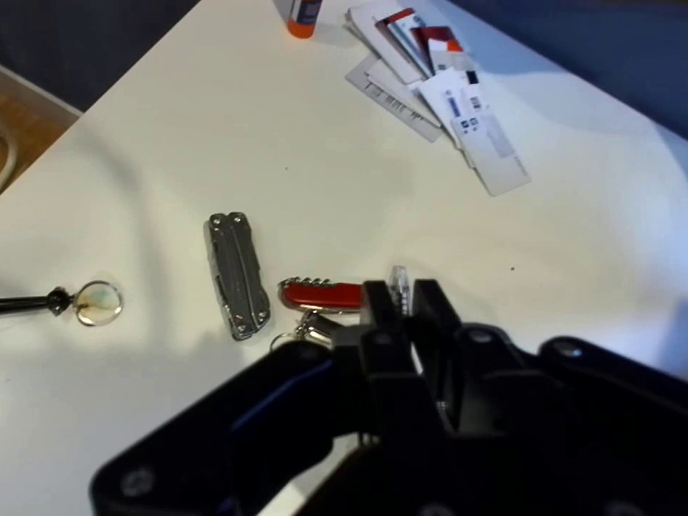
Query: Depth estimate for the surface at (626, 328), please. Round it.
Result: 0.47 m
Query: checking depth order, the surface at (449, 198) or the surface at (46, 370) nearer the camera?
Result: the surface at (46, 370)
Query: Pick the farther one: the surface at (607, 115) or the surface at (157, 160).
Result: the surface at (607, 115)
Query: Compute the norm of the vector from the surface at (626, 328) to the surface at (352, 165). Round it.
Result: 0.27 m
